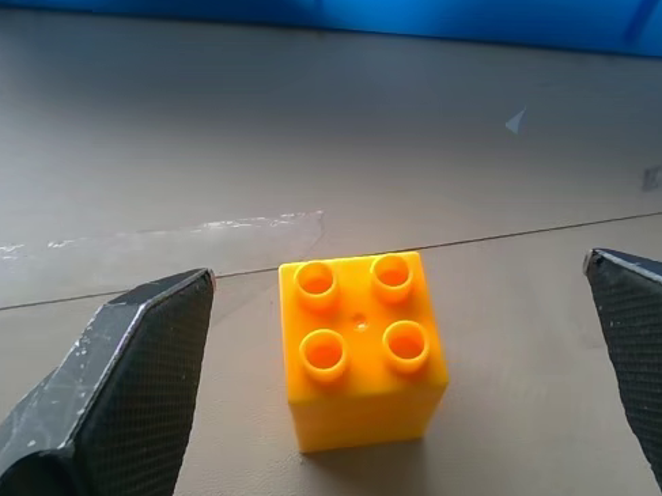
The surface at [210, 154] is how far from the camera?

approx. 18.0 cm

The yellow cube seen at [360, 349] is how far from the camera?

approx. 10.3 cm

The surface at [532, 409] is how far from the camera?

approx. 13.2 cm

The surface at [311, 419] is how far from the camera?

approx. 10.8 cm

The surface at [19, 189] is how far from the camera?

approx. 17.2 cm

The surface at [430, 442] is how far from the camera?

approx. 12.8 cm

